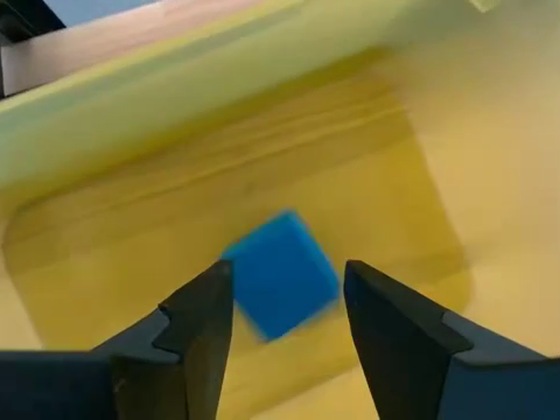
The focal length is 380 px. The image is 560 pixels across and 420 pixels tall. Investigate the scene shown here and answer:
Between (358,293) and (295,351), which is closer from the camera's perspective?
(358,293)

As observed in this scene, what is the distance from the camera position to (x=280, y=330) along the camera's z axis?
0.12 m

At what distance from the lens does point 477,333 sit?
68 millimetres

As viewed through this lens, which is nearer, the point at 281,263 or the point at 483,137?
the point at 281,263

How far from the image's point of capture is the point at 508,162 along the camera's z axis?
0.16 m

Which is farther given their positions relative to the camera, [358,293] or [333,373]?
[333,373]

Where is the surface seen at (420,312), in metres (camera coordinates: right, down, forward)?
(0.028, 0.020, 0.076)

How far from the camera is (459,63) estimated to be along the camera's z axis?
126 millimetres

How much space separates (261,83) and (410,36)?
5.4 centimetres

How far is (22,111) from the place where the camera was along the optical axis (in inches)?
3.02

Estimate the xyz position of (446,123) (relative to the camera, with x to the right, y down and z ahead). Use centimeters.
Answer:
(6.7, -3.5, 15.6)

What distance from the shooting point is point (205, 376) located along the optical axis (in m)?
0.07

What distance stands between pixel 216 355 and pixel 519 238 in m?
0.14

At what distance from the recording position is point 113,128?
110 mm

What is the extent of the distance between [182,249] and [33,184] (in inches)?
2.22

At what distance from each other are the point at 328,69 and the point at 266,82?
0.03 meters

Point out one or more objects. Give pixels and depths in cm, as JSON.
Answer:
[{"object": "blue cube", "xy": [281, 277], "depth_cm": 11.3}, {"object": "bin", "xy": [469, 140], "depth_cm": 15.9}]

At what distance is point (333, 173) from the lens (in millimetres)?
151
